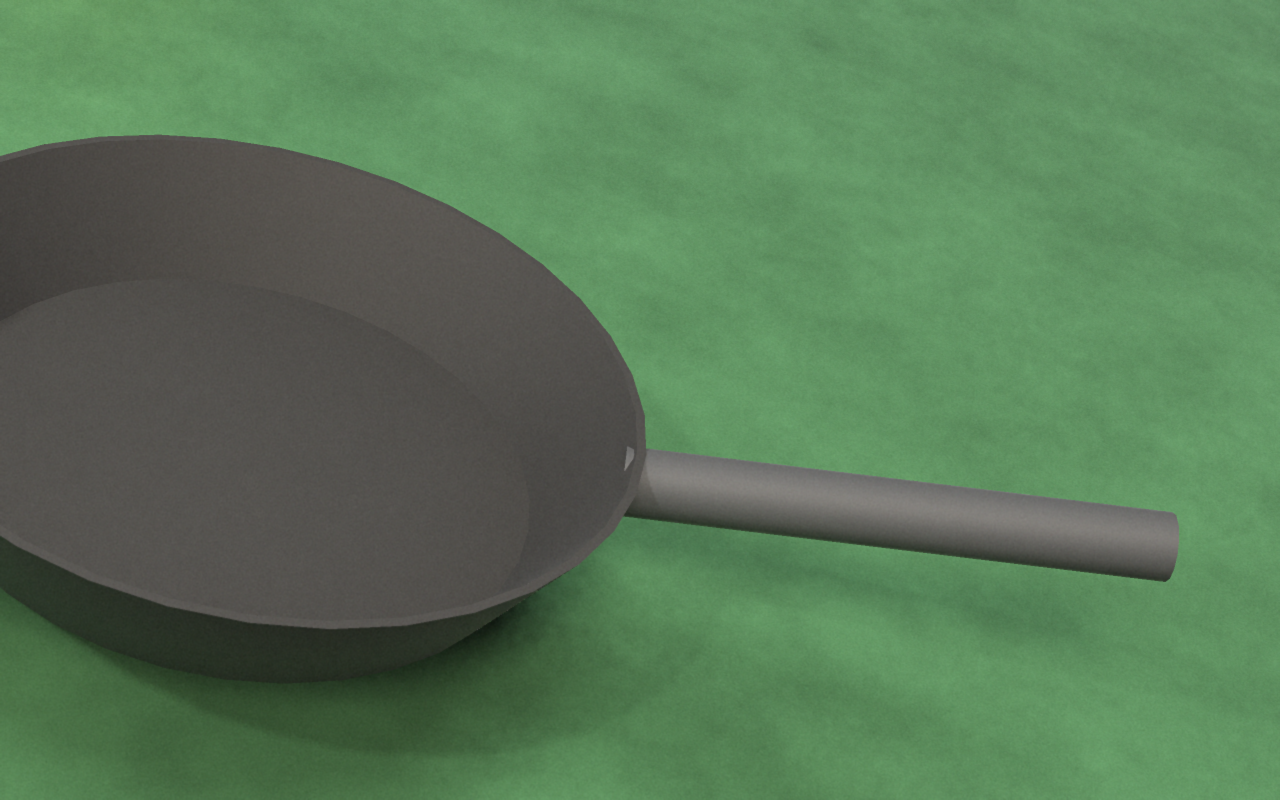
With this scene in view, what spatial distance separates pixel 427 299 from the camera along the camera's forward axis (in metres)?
0.72

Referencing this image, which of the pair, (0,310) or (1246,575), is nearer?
(0,310)

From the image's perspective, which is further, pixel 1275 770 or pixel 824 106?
pixel 824 106

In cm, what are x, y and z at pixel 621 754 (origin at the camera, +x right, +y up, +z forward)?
(-0.5, -10.2, 59.3)

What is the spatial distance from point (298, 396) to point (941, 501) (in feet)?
0.69

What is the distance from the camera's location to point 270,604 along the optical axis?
0.59 m

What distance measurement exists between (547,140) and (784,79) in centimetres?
16.6

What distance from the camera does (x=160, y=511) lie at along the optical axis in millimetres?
612

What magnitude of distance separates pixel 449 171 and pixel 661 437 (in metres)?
0.17

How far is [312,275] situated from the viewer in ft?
2.36

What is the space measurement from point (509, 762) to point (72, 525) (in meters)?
0.14

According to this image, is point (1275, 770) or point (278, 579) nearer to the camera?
point (278, 579)

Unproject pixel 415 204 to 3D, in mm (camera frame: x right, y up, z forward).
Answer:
(-78, 68, 718)

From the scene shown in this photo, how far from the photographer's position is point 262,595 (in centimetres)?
59.6

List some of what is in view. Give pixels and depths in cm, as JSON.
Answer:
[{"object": "pan", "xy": [360, 423], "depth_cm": 67.4}]

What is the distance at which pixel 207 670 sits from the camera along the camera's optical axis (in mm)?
565

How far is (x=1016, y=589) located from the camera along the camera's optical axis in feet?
2.34

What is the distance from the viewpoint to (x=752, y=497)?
2.071ft
